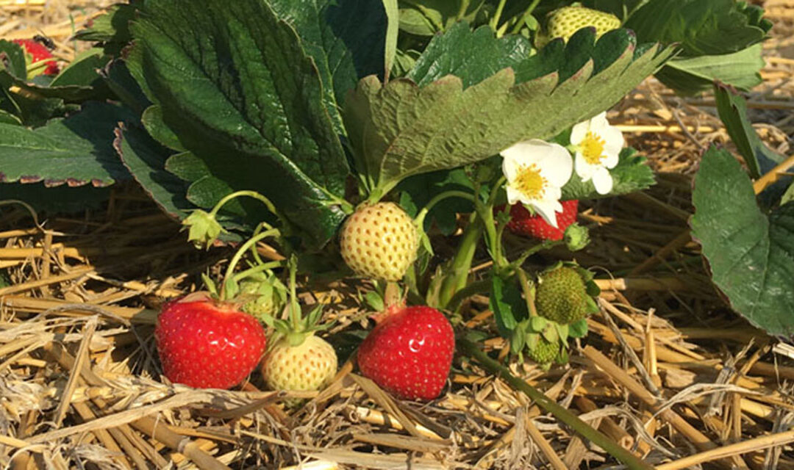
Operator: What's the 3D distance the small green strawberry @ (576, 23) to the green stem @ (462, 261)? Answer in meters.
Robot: ~0.096 m
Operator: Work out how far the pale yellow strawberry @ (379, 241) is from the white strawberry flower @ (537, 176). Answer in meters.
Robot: Roughly 0.058 m in a straight line.
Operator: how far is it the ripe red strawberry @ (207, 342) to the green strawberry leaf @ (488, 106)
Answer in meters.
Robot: Close to 0.116 m.
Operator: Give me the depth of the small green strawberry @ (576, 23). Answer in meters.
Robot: Close to 0.475 m.
